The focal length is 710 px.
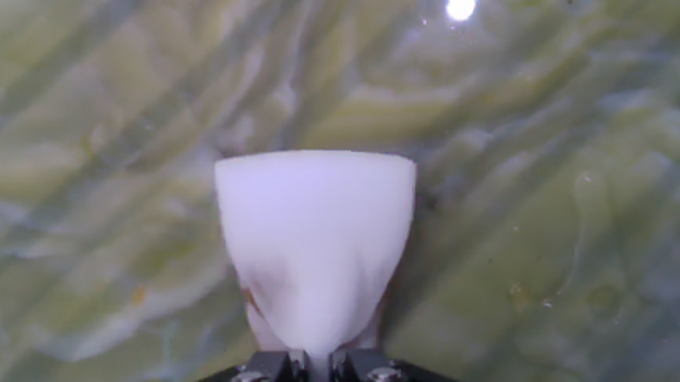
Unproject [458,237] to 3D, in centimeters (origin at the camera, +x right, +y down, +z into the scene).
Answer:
(4.6, 1.8, 27.9)

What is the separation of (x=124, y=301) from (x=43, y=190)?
51 millimetres

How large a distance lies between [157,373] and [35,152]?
0.095m

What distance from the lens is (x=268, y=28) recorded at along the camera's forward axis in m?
0.271

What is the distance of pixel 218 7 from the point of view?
0.882 feet

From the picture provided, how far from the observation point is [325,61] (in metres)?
0.273

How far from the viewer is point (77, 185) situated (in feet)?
0.869

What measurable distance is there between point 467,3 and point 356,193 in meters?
0.120

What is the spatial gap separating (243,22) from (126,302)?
11.5 centimetres

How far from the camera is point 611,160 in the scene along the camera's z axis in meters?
0.285

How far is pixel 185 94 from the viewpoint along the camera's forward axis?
268 millimetres

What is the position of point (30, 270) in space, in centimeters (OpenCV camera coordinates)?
(-11.5, 2.9, 26.4)

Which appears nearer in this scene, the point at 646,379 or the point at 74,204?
the point at 74,204

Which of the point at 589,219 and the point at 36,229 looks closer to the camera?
the point at 36,229

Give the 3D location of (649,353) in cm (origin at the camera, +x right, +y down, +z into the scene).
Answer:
(12.3, 6.4, 28.7)

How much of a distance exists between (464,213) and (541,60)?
6.8cm

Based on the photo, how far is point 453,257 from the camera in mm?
279

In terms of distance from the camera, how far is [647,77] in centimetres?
28.5

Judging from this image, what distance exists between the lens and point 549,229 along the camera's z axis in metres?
0.283

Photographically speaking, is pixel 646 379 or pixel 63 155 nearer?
pixel 63 155

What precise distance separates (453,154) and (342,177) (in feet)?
0.304
